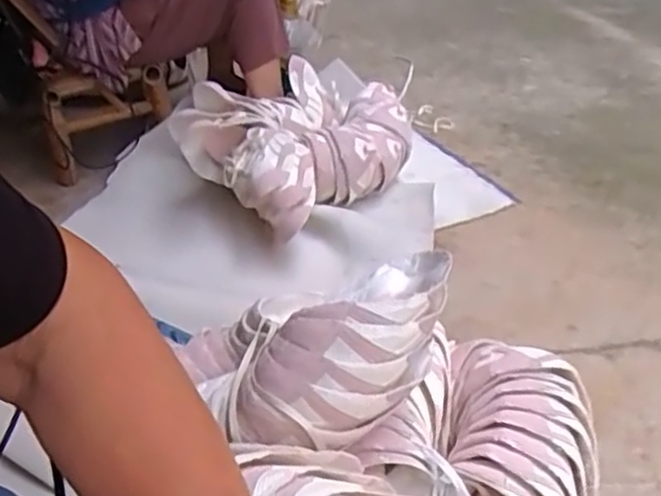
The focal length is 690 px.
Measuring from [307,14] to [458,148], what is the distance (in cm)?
48.5

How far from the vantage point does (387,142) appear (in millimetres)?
1474

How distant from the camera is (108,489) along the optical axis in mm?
291

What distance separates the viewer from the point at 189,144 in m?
1.360

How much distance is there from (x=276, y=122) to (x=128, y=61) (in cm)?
33.5

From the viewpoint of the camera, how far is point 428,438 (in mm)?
797

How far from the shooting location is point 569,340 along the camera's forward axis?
111.1 cm

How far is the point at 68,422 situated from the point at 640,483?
0.807 m

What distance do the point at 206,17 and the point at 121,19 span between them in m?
0.220

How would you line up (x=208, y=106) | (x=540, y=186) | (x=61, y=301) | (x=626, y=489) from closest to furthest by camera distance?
(x=61, y=301), (x=626, y=489), (x=208, y=106), (x=540, y=186)

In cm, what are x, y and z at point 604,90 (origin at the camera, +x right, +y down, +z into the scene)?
(76.4, -43.7, 203.4)

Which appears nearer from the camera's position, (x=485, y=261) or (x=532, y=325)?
(x=532, y=325)

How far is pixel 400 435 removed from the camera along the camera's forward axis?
0.772m

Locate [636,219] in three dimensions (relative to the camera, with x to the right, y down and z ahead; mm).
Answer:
(623, -56, 1465)

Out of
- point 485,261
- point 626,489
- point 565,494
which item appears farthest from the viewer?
point 485,261

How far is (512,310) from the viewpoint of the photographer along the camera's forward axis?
117.1cm

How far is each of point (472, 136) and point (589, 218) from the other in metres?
0.492

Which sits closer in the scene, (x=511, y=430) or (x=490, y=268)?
(x=511, y=430)

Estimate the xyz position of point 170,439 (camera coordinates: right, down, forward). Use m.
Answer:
(-0.069, 0.083, 0.290)

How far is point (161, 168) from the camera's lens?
1.587 metres

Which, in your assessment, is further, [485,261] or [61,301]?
[485,261]

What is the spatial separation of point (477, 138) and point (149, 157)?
85.3cm

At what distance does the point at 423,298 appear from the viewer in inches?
28.10
